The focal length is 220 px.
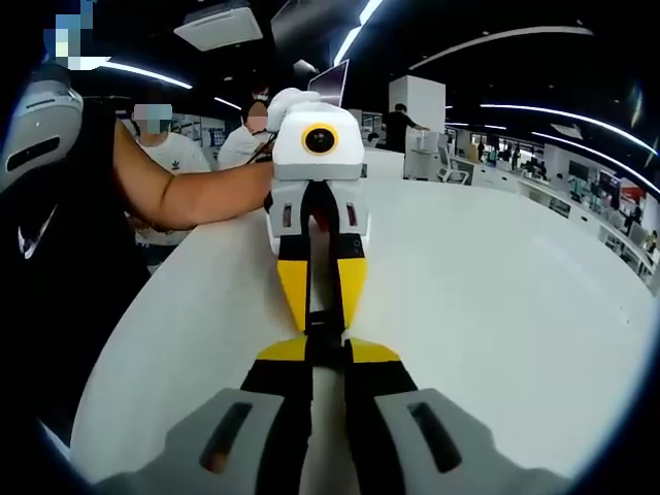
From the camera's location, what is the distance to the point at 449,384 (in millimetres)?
98

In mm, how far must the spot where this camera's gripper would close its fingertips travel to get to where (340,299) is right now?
24

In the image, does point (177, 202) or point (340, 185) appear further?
point (177, 202)

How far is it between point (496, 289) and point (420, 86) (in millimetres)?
5200

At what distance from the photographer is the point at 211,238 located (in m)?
0.28

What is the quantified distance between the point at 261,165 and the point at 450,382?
1.083 ft

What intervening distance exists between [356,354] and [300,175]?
14.0cm

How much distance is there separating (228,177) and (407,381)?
32.4 cm

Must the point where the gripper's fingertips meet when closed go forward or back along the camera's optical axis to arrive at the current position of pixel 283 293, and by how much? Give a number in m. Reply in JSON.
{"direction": "forward", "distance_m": 0.052}

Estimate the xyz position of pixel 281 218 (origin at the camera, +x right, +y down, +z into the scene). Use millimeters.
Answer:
(-37, -21, 165)

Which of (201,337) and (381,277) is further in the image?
(381,277)

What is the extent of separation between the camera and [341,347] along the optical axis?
125 millimetres

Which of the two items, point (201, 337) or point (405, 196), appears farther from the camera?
point (405, 196)

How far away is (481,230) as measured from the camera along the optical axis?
29.9cm

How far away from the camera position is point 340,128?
0.15 m

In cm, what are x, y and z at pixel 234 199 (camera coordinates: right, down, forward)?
(-14.0, -6.8, 29.6)

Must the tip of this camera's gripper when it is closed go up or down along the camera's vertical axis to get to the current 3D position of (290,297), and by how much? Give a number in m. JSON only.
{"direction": "up", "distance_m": 0.021}

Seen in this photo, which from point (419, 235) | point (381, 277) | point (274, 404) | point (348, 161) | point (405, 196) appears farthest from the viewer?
point (405, 196)

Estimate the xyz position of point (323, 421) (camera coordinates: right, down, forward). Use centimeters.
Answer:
(-0.3, 9.1, 8.6)

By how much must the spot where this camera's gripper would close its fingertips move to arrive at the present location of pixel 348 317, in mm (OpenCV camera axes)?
(1, -9, 9)

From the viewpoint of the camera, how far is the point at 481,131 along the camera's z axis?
395.7 cm

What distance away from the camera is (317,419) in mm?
87

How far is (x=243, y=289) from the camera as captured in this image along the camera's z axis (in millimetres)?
183

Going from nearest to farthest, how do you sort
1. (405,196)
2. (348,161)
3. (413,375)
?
(413,375), (348,161), (405,196)

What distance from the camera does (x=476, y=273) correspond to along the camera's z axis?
0.646 feet

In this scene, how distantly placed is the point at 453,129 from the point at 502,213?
609.0 cm

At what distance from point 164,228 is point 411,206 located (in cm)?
46.6
